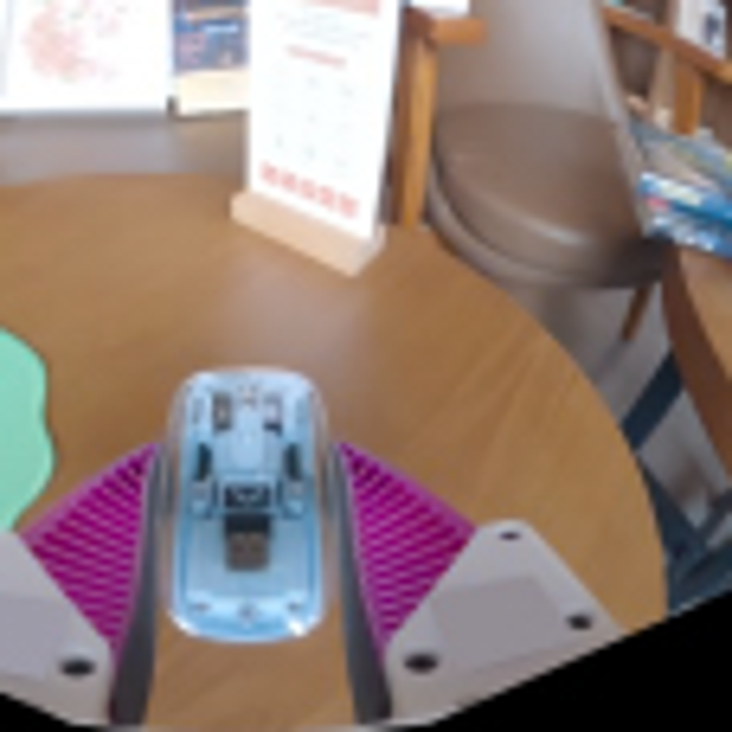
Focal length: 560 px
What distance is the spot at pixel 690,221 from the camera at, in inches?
approximately 17.9 inches
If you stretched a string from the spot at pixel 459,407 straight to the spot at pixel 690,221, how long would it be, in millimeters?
approximately 329 millimeters
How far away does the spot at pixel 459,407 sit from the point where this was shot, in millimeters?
approximately 309 millimeters
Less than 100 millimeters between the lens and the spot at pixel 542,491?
no
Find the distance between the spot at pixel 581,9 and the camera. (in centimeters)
approximately 88.1 centimeters
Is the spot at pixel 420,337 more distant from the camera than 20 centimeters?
yes
